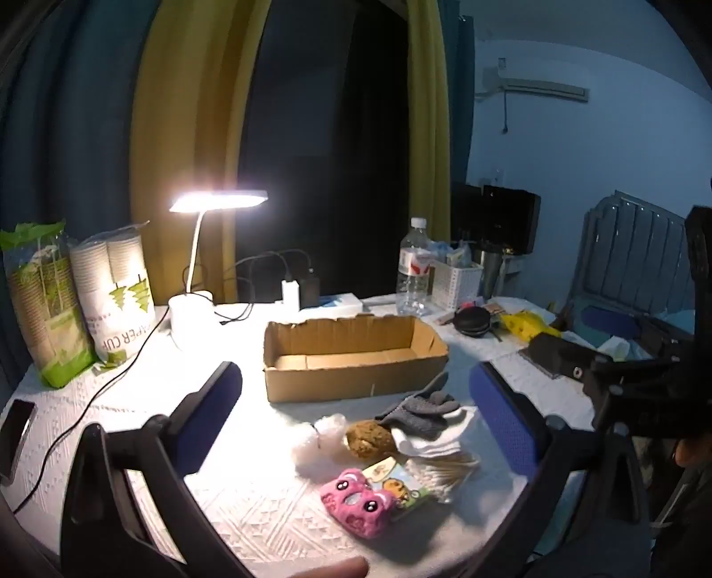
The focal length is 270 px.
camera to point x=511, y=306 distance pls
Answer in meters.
0.610 meters.
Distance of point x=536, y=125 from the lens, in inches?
61.0 inches.
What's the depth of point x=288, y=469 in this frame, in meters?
0.245 meters.
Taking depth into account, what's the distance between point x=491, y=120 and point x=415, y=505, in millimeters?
2529 millimeters.
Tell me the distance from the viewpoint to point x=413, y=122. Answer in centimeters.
99.9 centimeters.
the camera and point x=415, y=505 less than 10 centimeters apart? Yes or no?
No.
